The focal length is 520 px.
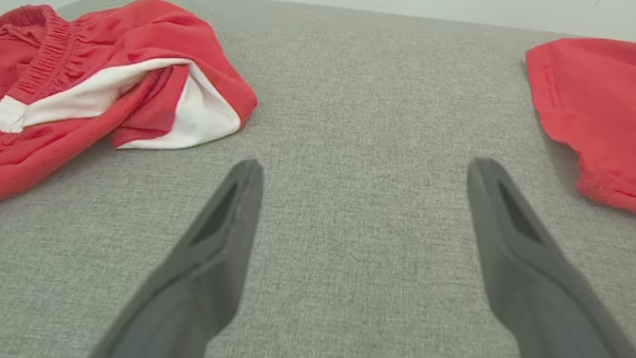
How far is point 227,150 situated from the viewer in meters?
0.282

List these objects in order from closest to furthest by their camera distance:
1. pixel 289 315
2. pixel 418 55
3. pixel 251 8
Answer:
pixel 289 315 → pixel 418 55 → pixel 251 8

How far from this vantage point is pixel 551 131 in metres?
0.293

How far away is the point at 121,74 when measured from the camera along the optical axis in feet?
0.861

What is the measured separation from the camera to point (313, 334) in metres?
0.207

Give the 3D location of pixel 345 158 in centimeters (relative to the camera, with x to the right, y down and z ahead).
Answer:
(1.5, -1.1, 27.8)

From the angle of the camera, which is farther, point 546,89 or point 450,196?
point 546,89

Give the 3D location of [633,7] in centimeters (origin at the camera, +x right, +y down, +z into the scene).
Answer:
(39.8, -21.6, 60.4)

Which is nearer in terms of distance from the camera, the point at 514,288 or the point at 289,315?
the point at 514,288

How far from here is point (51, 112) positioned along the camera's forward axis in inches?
10.41

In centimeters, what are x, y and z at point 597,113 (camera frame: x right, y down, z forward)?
(17.1, -4.0, 29.8)

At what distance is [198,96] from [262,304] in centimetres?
12.1

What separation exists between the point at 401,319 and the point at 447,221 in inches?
2.30

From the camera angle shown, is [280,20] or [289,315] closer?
[289,315]

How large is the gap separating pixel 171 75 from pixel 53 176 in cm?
7.7

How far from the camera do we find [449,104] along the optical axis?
0.322 m

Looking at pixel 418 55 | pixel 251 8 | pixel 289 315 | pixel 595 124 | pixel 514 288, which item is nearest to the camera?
pixel 514 288

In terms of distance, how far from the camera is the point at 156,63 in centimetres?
26.7

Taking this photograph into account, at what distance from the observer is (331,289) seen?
22.1 centimetres

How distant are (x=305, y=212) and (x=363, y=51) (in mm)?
179

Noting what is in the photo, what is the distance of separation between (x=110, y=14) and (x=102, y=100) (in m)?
0.111

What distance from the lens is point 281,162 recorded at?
275mm

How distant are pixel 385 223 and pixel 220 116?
0.108m
